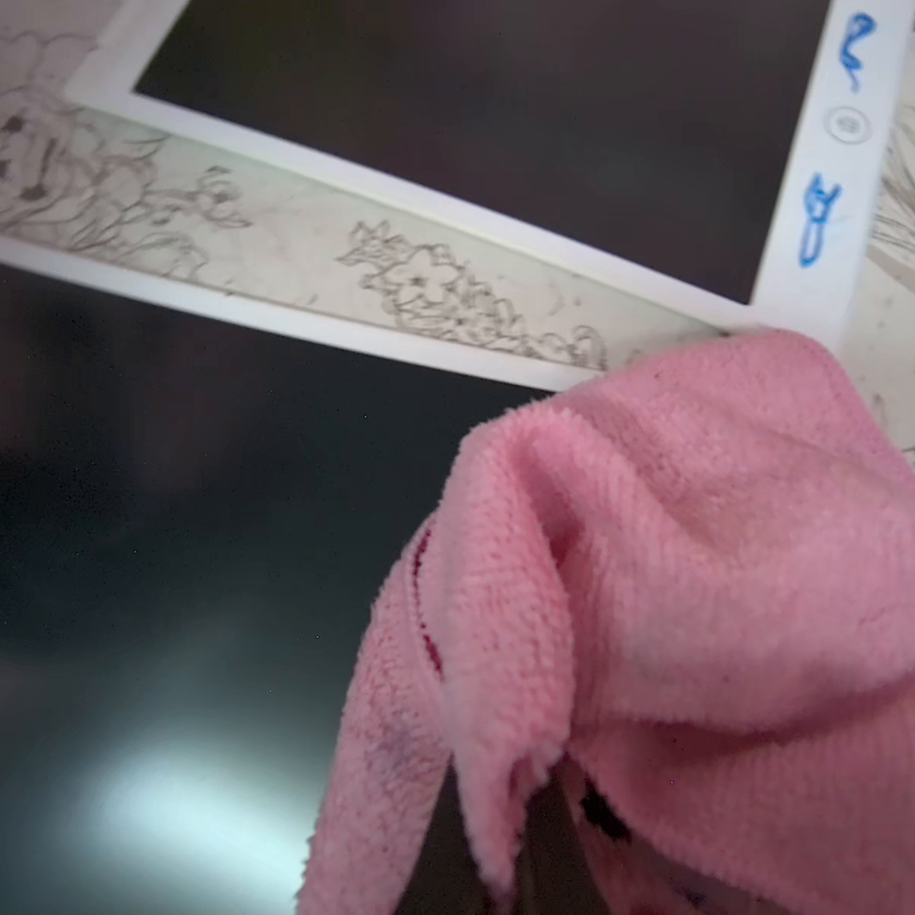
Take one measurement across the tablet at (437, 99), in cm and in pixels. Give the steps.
Real span ≈ 26.7 cm
Opposite edges: (100, 43), (879, 174)
Span in pixels = √((879 − 100)² + (174 − 43)²) = 790 px
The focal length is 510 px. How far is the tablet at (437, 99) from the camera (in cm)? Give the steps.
Distance from the camera = focal length × real span / span in pixels = 510 × 26.7 / 790 = 17.2 cm
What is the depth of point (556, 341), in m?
0.148
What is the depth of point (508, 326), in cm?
15.0
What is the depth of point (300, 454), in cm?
14.0
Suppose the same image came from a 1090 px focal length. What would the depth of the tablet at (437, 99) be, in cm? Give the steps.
Distance from the camera = focal length × real span / span in pixels = 1090 × 26.7 / 790 = 36.8 cm
